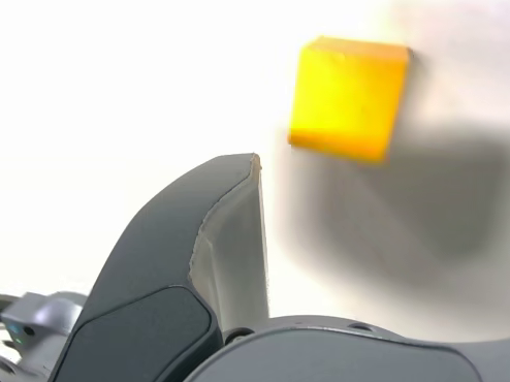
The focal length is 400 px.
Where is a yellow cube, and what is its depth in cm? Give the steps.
Pixel: (351, 81)
Opposite edges: (295, 90), (397, 105)
Apparent size = √((397 - 295)² + (105 - 90)²) = 103 px
Actual size ≈ 3.9 cm
Distance = focal length · actual size / apparent size = 400 · 3.9 / 103 = 15.1 cm
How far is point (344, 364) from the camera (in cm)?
5.7
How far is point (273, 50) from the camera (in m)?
0.19
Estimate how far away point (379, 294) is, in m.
0.24
